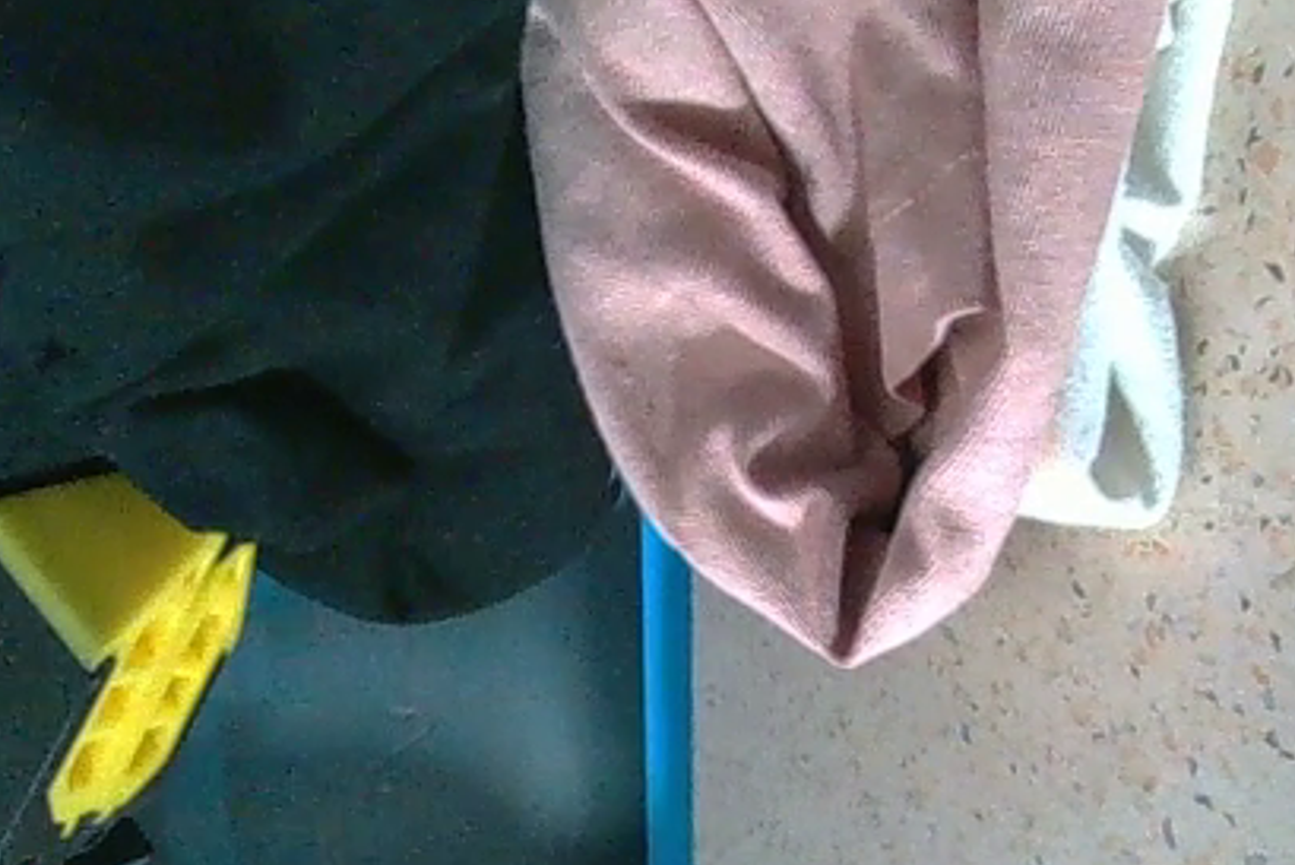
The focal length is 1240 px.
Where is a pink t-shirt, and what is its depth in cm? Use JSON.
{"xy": [846, 182], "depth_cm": 16.7}
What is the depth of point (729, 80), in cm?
16.7
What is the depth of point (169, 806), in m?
0.499
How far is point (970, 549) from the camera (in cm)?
16.4
